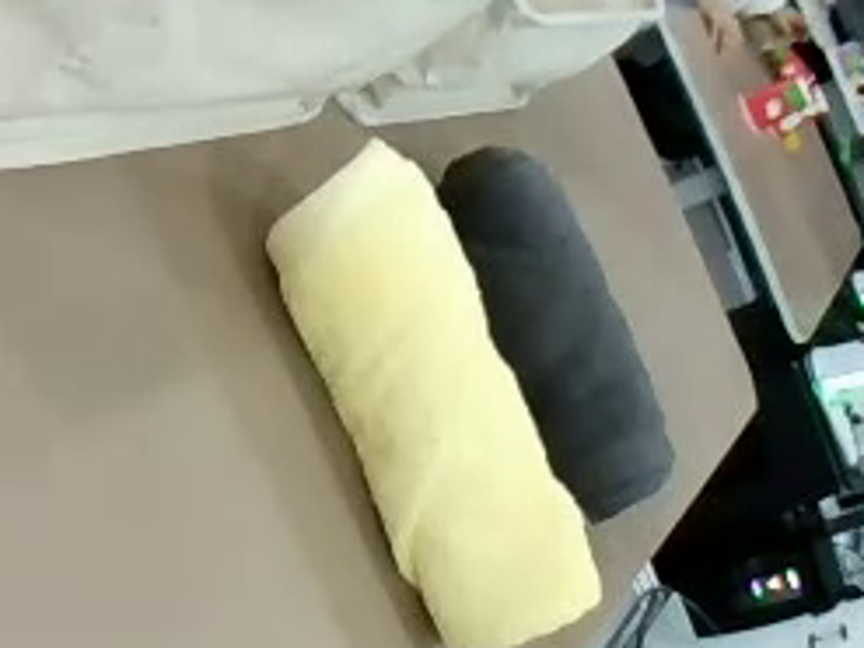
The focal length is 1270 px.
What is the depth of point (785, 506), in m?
2.00
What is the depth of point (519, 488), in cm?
53.2
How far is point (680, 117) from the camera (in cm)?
187.9
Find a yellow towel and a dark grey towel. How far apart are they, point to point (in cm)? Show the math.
Yellow towel: at (379, 285), depth ≈ 52.8 cm
Dark grey towel: at (550, 302), depth ≈ 66.2 cm
Difference in the image plane ≈ 9.7 cm
Depth difference = 66.2 - 52.8 = 13.4 cm
Straight-line distance = sqrt(difference in the image plane^2 + depth difference^2) = sqrt(9.7^2 + 13.4^2) = 16.5 cm
